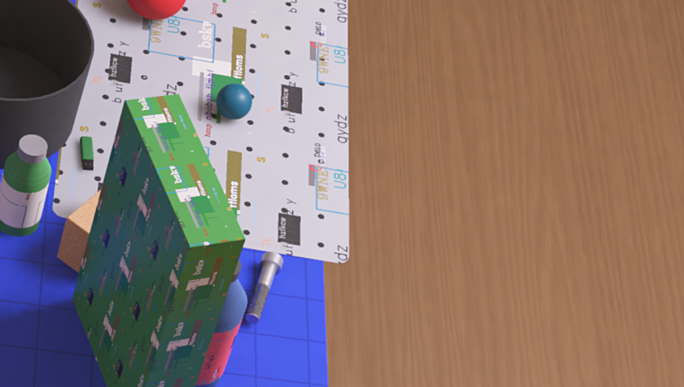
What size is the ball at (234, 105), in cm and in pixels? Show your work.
Actual size ~ 4.2 cm
Opposite edges: (234, 83), (234, 119)
Size in pixels = 119 - 83 = 36 px
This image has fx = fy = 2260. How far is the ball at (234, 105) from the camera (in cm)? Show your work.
Distance = focal length * actual size / size in pixels = 2260 * 4.2 / 36 = 263.7 cm
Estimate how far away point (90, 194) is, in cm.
253.3
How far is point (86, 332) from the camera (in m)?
2.398
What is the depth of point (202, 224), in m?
2.122
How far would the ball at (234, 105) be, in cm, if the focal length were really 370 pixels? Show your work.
Distance = focal length * actual size / size in pixels = 370 * 4.2 / 36 = 43.2 cm
